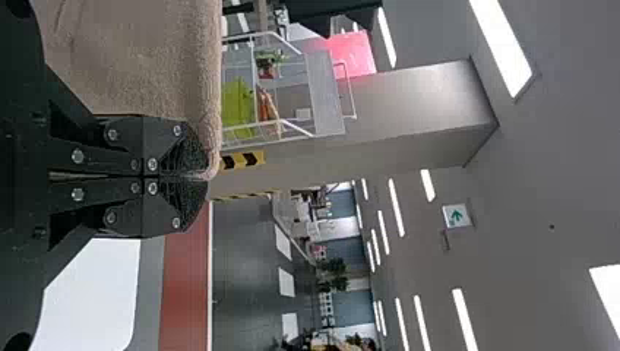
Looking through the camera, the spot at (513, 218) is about 2.5 m away.
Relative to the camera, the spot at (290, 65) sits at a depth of 2.7 m.
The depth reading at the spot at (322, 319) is 9.6 m.
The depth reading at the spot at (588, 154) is 1.7 m.
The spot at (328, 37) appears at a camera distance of 2.6 m.
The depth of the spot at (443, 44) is 3.4 m.
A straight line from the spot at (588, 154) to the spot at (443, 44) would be 2.1 m long.
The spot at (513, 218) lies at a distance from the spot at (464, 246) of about 1.1 m.
